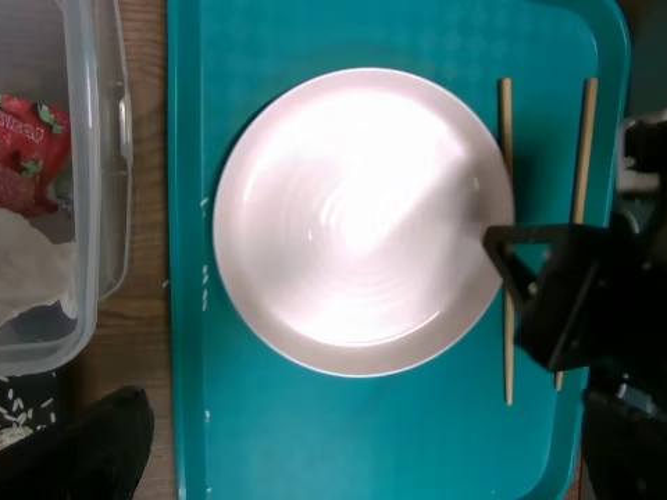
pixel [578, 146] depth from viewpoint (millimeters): 322
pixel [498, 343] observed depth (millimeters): 333
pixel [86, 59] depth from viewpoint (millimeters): 153
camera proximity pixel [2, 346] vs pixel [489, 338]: pixel [2, 346]
